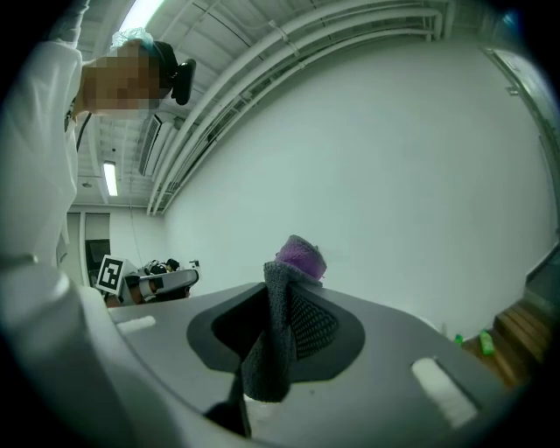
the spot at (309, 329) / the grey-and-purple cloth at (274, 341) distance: 0.044 metres
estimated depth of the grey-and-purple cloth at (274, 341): 0.089 metres
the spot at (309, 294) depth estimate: 0.078 metres
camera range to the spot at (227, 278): 1.443 metres
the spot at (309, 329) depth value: 0.071 metres
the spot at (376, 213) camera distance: 0.648 metres
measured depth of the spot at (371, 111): 0.602 metres
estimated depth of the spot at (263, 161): 1.093 metres
